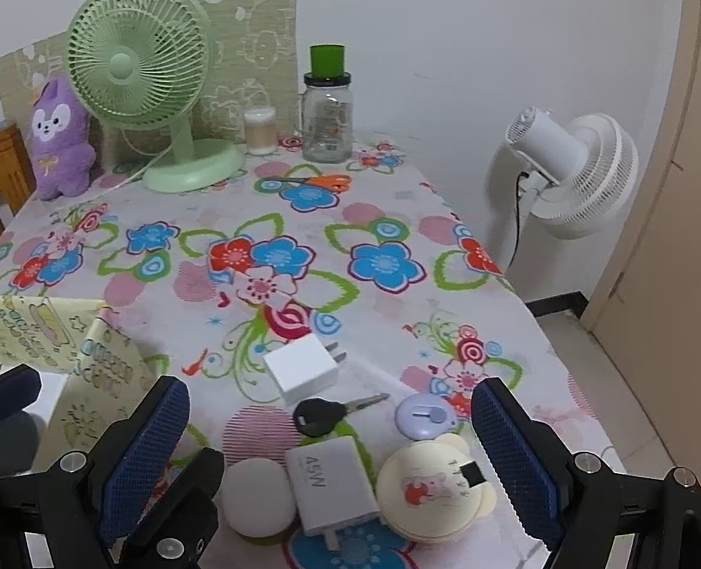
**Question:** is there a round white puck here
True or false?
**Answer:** true

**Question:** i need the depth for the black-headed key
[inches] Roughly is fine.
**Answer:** 11 inches

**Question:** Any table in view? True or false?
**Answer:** true

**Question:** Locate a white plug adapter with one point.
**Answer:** 302,367

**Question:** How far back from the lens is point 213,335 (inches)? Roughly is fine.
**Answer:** 13 inches

